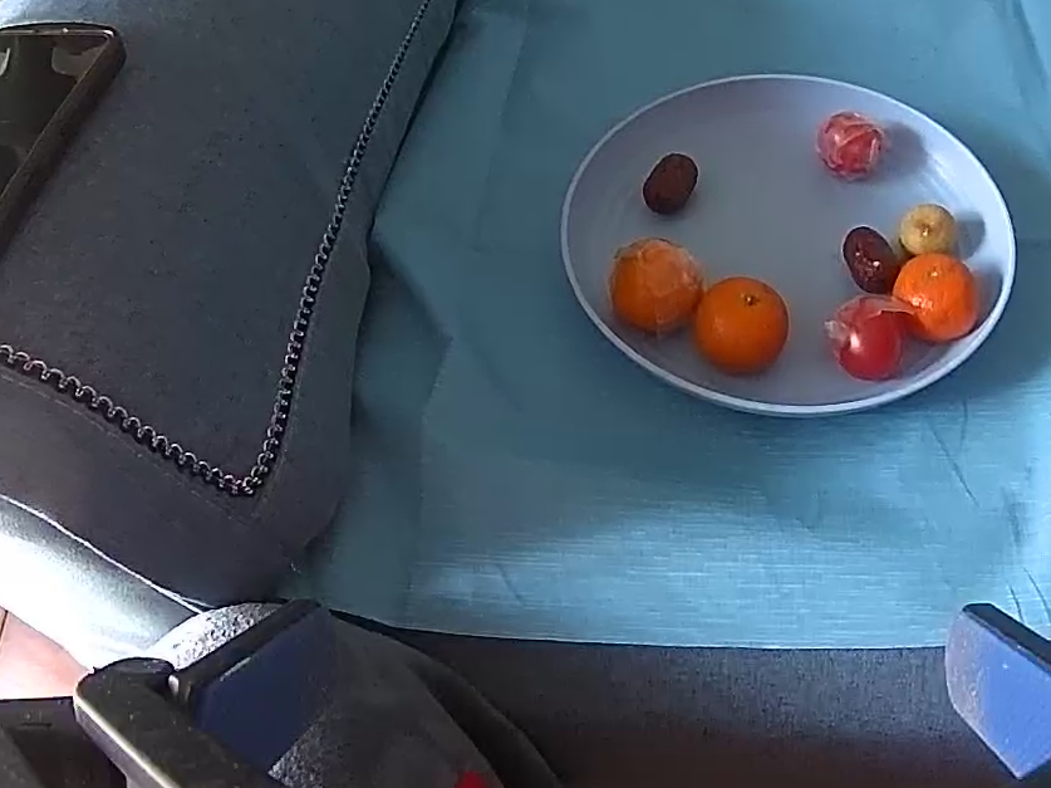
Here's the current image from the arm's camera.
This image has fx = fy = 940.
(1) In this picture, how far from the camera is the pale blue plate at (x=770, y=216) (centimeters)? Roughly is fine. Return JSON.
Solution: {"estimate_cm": 42}
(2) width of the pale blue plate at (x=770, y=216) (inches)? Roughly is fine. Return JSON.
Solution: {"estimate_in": 8}
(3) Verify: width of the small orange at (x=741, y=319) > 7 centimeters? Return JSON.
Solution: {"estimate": false}
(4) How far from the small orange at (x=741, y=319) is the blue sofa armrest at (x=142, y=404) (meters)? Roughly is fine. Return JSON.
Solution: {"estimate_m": 0.22}
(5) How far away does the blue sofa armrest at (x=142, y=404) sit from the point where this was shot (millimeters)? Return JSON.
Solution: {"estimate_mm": 264}
